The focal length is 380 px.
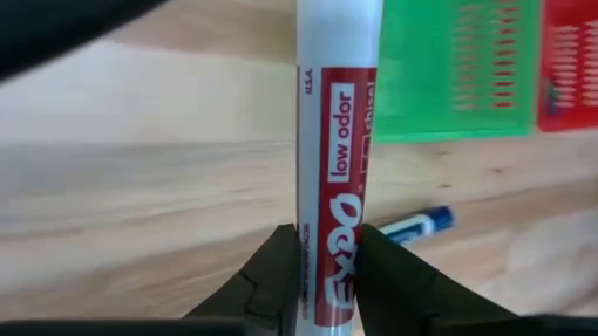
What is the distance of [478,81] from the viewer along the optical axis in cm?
27.9

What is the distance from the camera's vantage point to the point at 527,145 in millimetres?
371

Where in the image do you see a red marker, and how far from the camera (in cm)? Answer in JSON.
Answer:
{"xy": [335, 139], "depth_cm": 8.0}

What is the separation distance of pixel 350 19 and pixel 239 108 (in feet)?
0.44

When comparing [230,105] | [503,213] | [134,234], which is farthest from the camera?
[503,213]

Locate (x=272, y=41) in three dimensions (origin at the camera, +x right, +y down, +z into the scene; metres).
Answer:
(-0.015, -0.069, 0.209)

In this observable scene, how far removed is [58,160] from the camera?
0.516ft

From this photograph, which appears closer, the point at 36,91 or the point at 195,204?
the point at 36,91

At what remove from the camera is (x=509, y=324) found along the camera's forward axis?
0.04m

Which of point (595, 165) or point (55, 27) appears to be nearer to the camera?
point (55, 27)

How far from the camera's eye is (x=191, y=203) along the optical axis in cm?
19.1

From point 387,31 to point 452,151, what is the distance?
0.371 feet

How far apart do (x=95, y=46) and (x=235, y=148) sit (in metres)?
0.08

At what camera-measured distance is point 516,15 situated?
25.8 cm

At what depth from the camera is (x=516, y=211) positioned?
371 millimetres

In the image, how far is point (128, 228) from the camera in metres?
0.17

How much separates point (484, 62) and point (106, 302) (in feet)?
0.93

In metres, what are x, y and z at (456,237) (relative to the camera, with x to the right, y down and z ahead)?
(0.133, 0.059, 0.320)
